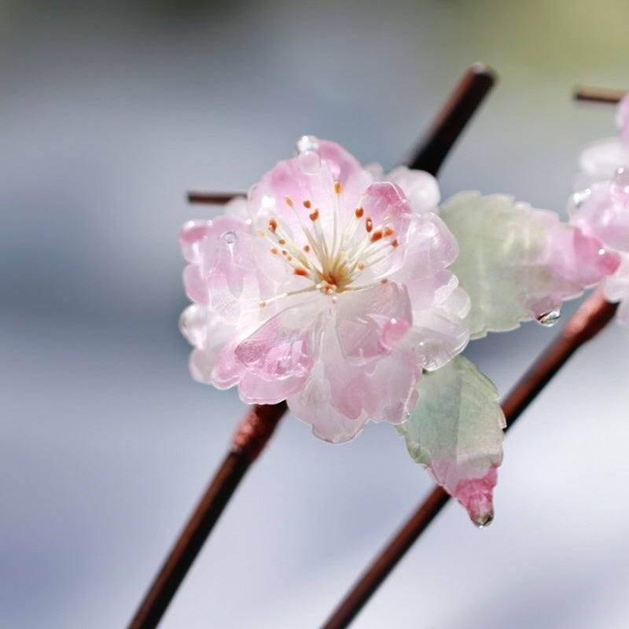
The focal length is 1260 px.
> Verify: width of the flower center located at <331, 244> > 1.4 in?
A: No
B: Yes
A
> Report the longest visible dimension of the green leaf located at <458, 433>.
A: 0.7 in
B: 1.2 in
A
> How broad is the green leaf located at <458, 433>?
0.4 in.
